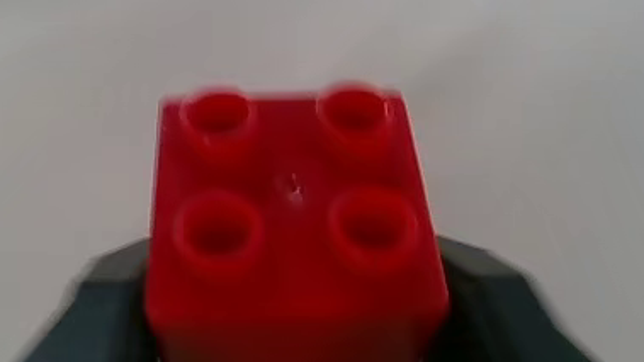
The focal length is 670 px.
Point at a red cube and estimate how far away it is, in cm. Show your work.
Position in the image: (296, 301)
Edges: (150, 261), (437, 252)
Size in the image = sqrt((437 - 150)^2 + (261 - 252)^2) = 287 px
Actual size: about 3.2 cm
Depth = focal length * actual size / size in the image = 670 * 3.2 / 287 = 7.5 cm
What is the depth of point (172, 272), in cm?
7.3
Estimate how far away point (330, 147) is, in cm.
8.1
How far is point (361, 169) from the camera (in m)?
0.08
